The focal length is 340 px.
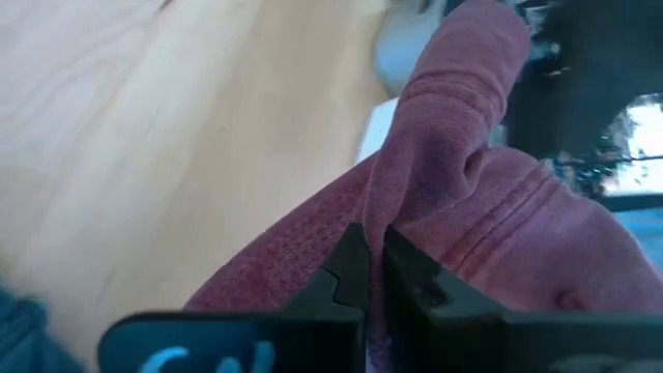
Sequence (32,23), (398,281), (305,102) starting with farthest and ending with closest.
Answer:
(305,102), (32,23), (398,281)

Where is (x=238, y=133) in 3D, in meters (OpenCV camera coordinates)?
(-0.063, -0.036, 0.231)

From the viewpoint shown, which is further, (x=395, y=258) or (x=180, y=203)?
(x=180, y=203)

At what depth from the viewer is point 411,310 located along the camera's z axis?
0.062m

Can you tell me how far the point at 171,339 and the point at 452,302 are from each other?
4.7cm

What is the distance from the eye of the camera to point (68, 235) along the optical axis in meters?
0.154

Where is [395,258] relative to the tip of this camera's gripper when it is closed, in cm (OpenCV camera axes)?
(0.5, -0.2, -3.1)

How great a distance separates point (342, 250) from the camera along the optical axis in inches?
3.28

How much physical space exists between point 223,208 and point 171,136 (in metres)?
0.055

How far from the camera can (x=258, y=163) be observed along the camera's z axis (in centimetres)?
24.3

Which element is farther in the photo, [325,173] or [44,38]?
[325,173]

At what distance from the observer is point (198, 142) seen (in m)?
0.207

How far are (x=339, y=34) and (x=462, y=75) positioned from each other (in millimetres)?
245

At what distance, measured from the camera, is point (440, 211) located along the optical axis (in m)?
0.114

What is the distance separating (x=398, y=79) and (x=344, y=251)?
33.1 centimetres

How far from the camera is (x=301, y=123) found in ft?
0.921

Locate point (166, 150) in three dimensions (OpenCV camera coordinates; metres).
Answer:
(-0.093, -0.020, 0.191)

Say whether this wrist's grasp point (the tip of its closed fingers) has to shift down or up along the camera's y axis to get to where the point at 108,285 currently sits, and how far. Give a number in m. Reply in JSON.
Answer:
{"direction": "down", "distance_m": 0.031}

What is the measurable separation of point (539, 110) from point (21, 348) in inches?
10.96

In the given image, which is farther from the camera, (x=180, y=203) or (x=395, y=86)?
(x=395, y=86)

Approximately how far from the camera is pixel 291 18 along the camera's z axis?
0.280 metres

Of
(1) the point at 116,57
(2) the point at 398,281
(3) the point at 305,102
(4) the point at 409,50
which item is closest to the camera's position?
(2) the point at 398,281

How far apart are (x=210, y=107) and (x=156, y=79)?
3.5 cm

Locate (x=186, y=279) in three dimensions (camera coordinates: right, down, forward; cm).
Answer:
(-8.4, 5.5, 19.6)

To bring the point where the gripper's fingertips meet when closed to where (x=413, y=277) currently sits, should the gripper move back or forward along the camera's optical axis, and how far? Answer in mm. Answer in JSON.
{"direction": "back", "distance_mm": 40}

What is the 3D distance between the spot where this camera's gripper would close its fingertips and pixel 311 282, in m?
0.044

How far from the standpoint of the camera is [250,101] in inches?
9.46
